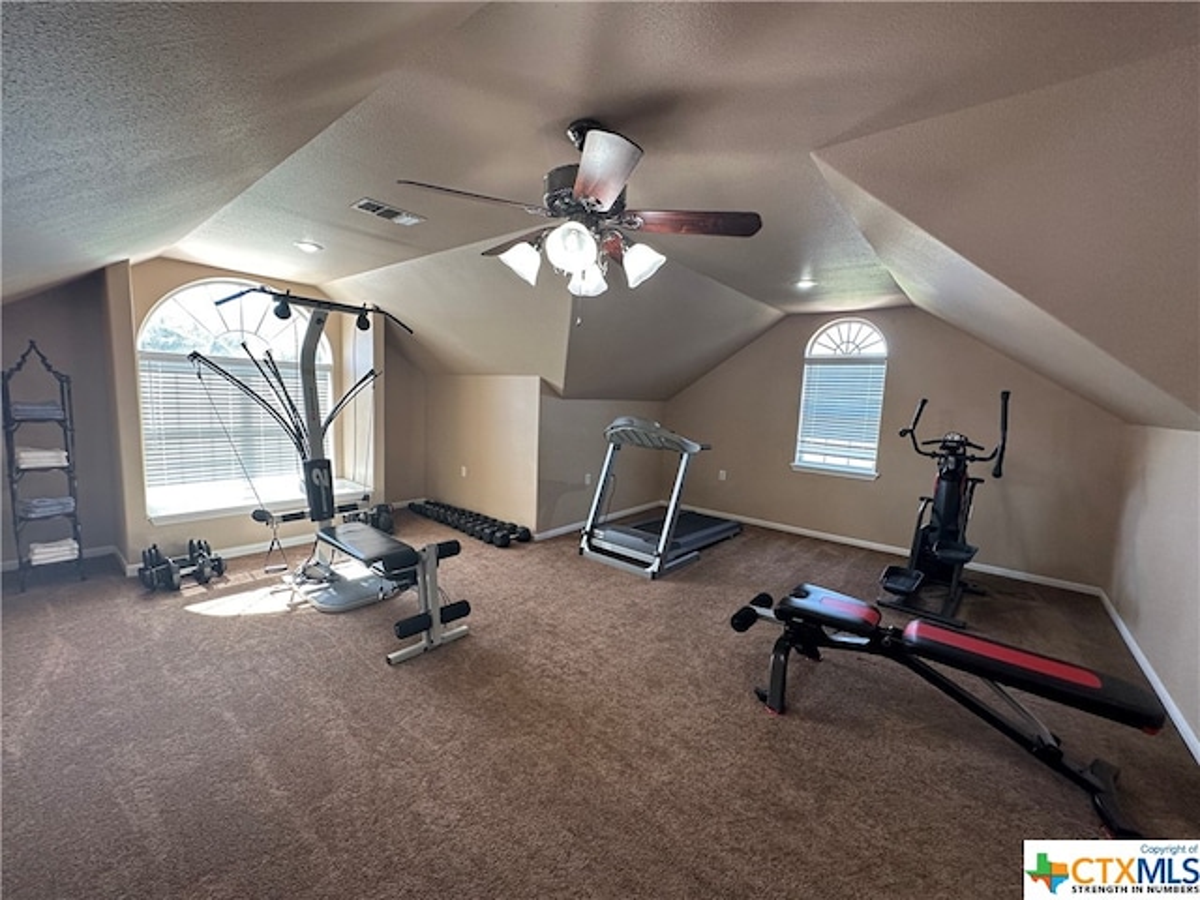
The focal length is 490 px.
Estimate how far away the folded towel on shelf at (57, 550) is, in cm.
345.1
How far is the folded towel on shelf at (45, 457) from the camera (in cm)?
336.9
